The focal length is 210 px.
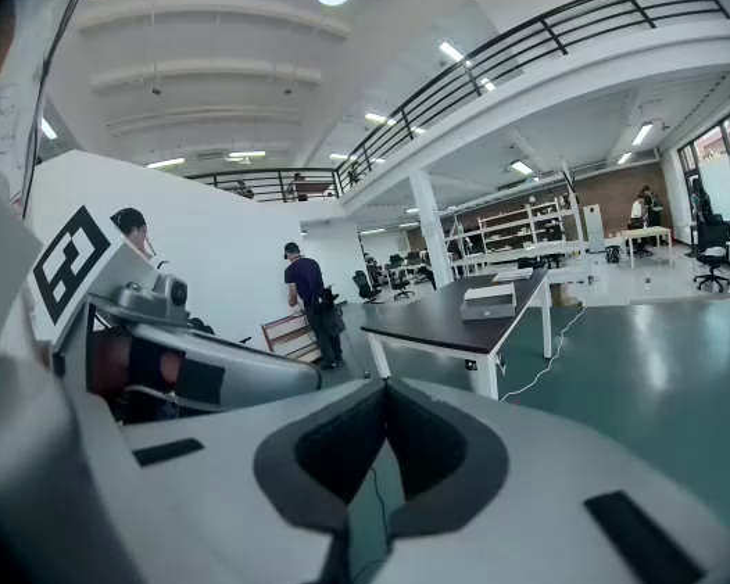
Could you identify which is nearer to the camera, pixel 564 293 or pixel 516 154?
pixel 564 293

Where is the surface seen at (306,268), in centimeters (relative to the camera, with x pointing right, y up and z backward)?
(-69.5, 27.2, -241.9)

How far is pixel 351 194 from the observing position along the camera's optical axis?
4.41 meters

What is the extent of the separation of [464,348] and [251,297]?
2.61 m

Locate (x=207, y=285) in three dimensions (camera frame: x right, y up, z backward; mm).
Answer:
(-1932, 60, -2275)

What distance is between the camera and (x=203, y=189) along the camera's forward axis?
2.23 m

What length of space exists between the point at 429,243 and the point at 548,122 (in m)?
2.81

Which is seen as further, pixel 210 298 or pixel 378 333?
pixel 210 298

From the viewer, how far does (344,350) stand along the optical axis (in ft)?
9.57

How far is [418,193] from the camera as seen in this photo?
10.206 ft

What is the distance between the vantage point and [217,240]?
7.708 ft

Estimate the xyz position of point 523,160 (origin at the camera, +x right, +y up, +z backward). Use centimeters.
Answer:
(330.9, 277.2, -316.4)

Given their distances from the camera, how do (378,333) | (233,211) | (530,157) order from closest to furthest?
(378,333) < (233,211) < (530,157)

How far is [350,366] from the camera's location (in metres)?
2.42

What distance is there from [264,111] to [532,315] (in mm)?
6592

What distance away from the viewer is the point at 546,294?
49.50 inches

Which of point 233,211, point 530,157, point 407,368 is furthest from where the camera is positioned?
point 530,157

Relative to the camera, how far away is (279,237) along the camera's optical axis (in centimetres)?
279.3

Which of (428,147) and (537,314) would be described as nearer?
(537,314)

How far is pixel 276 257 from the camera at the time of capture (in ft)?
9.05

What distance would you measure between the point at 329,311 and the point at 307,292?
0.34 meters

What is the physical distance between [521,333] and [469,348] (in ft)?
5.80

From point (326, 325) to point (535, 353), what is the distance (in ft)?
6.87
